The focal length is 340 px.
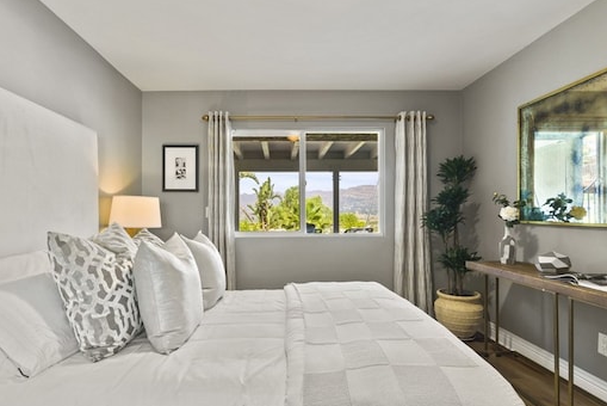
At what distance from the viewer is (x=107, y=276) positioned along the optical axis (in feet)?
4.56

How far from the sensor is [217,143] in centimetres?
371

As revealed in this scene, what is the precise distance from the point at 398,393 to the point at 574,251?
83.5 inches

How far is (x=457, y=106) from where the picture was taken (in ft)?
13.2

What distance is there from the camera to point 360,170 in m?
4.07

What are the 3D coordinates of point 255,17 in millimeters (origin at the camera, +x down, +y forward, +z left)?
(-1303, 2381, 342)

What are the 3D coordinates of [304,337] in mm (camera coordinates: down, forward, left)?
(619, 1535, -2)

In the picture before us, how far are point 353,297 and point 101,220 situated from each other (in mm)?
2285

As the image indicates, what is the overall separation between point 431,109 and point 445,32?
1.35m

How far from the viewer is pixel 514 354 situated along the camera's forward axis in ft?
9.93

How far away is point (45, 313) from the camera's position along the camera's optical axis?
1299 mm

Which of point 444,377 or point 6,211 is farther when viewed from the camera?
point 6,211

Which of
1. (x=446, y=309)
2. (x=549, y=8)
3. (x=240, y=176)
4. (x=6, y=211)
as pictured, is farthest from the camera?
(x=240, y=176)

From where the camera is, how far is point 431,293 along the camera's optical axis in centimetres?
376

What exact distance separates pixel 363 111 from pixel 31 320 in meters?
3.52

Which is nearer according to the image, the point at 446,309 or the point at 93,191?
the point at 93,191

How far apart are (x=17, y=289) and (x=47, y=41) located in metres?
1.77

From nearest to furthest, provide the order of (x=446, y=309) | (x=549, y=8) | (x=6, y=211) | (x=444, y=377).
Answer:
1. (x=444, y=377)
2. (x=6, y=211)
3. (x=549, y=8)
4. (x=446, y=309)

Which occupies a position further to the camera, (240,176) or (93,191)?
(240,176)

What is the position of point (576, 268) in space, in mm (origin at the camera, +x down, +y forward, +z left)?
(459, 2464, -1903)

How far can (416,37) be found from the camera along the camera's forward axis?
2.75 metres

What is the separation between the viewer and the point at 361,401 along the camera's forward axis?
1.09 metres

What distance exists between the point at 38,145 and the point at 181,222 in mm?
1928
